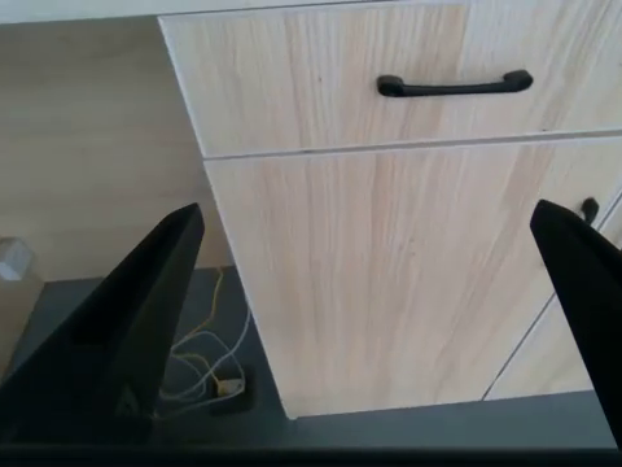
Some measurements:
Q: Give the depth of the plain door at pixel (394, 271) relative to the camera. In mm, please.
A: I'd say 617 millimetres.
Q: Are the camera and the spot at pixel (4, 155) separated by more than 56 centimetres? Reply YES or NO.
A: YES.
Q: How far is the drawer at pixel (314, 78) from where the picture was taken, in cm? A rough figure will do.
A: Around 34 centimetres.
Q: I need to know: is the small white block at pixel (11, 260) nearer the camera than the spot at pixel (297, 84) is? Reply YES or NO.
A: NO.
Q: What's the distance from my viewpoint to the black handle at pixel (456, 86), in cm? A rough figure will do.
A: 35 centimetres from the camera.
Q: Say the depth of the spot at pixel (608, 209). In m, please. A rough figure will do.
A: Somewhere near 0.54 metres.
